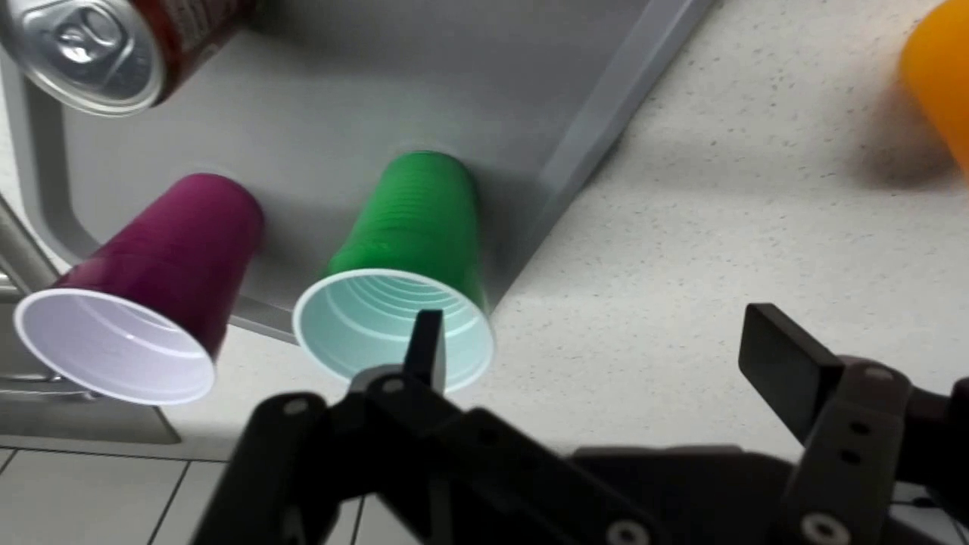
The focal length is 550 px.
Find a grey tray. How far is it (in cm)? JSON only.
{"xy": [500, 82], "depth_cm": 29.1}
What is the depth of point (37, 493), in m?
0.59
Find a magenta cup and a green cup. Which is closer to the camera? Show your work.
Magenta cup: pixel (123, 326), depth: about 32.0 cm
Green cup: pixel (402, 269), depth: about 22.5 cm
Compare the depths: 22.5 < 32.0
Closer to the camera: green cup
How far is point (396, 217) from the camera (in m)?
0.26
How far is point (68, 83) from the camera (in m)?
0.19
